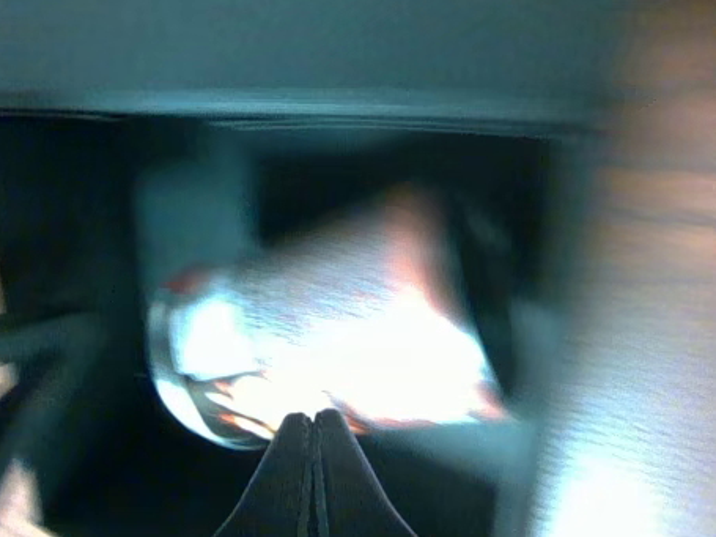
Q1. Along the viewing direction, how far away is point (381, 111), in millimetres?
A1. 102 mm.

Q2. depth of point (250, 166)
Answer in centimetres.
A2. 21 cm.

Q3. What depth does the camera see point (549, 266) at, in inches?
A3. 7 in.

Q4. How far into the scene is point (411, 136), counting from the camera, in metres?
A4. 0.18 m.

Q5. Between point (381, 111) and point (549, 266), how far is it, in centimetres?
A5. 9 cm.

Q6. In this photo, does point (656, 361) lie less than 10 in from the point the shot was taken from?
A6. Yes.

